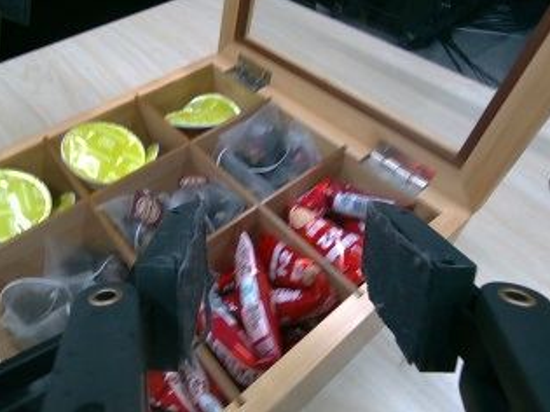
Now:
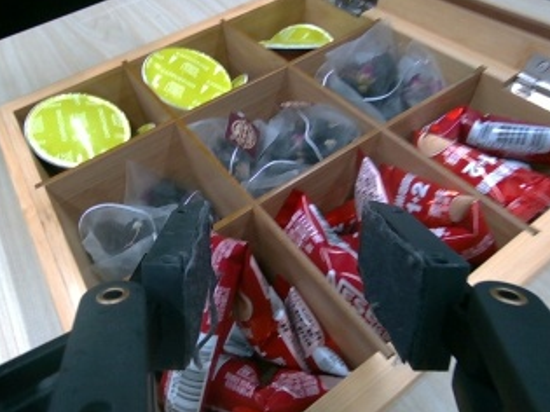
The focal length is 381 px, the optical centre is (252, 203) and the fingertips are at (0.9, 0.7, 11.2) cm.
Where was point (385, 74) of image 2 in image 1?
[272, 147]
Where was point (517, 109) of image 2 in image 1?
[369, 182]
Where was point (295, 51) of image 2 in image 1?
[196, 130]
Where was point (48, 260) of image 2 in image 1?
out of view
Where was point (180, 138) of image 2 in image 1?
[94, 213]
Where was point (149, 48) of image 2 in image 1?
[69, 122]
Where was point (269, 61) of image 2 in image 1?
[175, 137]
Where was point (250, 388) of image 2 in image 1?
out of view
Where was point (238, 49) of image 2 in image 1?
[151, 122]
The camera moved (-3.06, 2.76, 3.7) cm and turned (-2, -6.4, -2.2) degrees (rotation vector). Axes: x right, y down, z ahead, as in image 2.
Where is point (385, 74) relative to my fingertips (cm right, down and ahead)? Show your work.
Same point in image 1: (272, 147)
Lens distortion: small
With the camera's turn undone = (272, 147) rotated by (2, 6.4, 2.2) degrees = (318, 134)
Parallax in x = 318 - 385 = -67 px
Pixels from centre = 318 - 252 = 66 px
Depth = (focal length * move right - pixels from centre * move ahead) / parallax = (381 * (-3.06) - 66 * 3.7) / (-67) = (-1165.86 - 244.2) / (-67) = -1410.06 / (-67) = 21.0 cm
Right of the camera = (x - centre x) * depth / focal length = (385 - 252) * 21.0 / 381 = 7.3 cm
Down from the camera = (y - centre y) * depth / focal length = (74 - 203) * 21.0 / 381 = -7.1 cm
Offset = (right, down, depth) - fingertips = (7.3, -7.1, 21.0) - (0.9, 0.7, 11.2) = (6.4, -7.8, 9.8) cm
Between the fingers? no
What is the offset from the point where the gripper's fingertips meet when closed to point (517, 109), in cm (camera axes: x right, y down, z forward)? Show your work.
Same point in image 1: (369, 182)
Lens distortion: small
With the camera's turn undone = (369, 182) rotated by (2, 6.4, 2.2) degrees = (419, 173)
Parallax in x = 419 - 517 = -98 px
Pixels from centre = 419 - 252 = 167 px
Depth = (focal length * move right - pixels from centre * move ahead) / parallax = (381 * (-3.06) - 167 * 3.7) / (-98) = (-1165.86 - 617.9) / (-98) = -1783.76 / (-98) = 18.2 cm
Right of the camera ≈ 12.8 cm
Down from the camera ≈ -4.6 cm
Offset = (right, down, depth) - fingertips = (12.8, -4.6, 18.2) - (0.9, 0.7, 11.2) = (11.9, -5.3, 7.0) cm
Between the fingers? no
